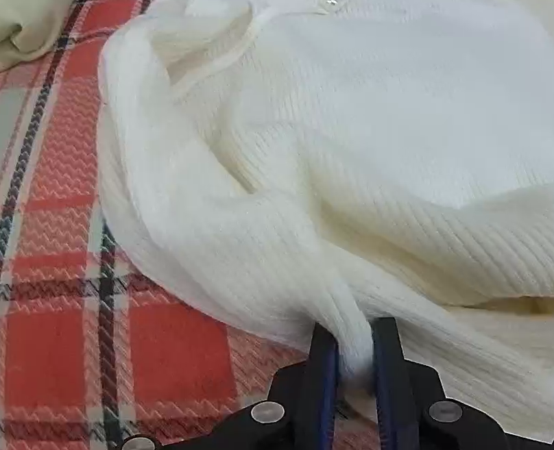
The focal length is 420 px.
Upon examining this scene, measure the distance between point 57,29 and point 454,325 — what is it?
0.780ft

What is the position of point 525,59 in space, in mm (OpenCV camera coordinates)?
(151, -105, 214)

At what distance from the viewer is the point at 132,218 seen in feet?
0.45

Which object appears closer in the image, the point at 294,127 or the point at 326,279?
the point at 326,279

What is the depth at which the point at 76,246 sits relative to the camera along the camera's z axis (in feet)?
0.46

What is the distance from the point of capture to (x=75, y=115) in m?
0.17

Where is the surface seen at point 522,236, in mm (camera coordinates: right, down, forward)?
(73, 4, 111)

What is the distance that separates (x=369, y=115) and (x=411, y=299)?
8.9 centimetres

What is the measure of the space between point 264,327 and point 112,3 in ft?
0.74

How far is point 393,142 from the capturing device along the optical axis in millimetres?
162

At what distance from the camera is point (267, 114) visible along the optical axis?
162mm

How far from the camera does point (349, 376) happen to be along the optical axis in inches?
4.09

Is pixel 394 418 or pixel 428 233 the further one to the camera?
pixel 428 233

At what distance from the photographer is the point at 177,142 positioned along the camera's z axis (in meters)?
0.14

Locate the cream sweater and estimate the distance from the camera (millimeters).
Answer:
(410,124), 169 millimeters

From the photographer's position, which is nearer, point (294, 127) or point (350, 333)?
point (350, 333)

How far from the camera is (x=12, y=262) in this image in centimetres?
13.5

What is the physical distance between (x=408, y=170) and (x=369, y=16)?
4.48 inches
